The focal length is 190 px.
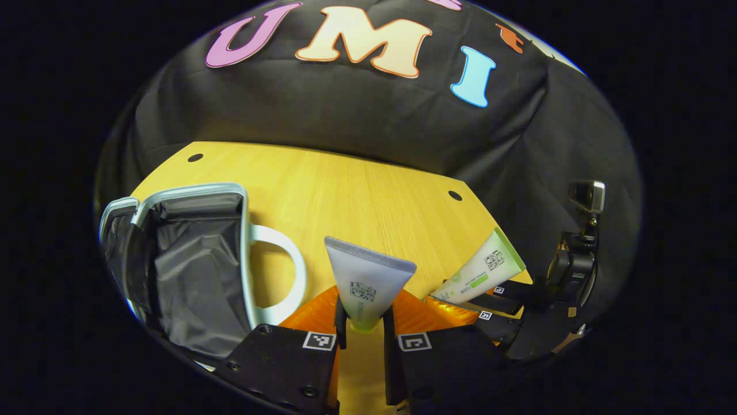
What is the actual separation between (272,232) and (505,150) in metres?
0.858

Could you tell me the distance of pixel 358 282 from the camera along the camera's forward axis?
0.076 metres

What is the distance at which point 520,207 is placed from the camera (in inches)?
22.86

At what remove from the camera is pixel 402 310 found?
0.306 feet

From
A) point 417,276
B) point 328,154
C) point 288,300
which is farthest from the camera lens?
point 328,154

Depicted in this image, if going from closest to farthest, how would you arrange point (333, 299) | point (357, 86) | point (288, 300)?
point (333, 299), point (288, 300), point (357, 86)

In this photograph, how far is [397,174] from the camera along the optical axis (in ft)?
1.843

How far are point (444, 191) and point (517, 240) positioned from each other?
41.2 centimetres

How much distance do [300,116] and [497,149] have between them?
0.737 meters

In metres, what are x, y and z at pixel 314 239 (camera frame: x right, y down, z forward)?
(-0.090, 0.055, 0.294)

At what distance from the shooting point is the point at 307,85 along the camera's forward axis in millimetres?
370

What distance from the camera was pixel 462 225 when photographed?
0.445 m

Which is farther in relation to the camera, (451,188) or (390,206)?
(451,188)

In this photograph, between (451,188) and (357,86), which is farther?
(451,188)

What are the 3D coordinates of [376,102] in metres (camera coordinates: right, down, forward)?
(0.022, -0.343, 0.438)

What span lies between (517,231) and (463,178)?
34.9cm

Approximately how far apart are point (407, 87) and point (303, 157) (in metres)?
0.382

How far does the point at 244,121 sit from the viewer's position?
0.411 m

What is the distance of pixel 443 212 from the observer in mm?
469

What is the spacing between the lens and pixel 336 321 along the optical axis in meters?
0.082

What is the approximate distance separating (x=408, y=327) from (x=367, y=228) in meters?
0.276

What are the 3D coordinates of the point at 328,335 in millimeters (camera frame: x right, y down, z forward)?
(-18, 65, 65)

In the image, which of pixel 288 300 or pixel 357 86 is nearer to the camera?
pixel 288 300
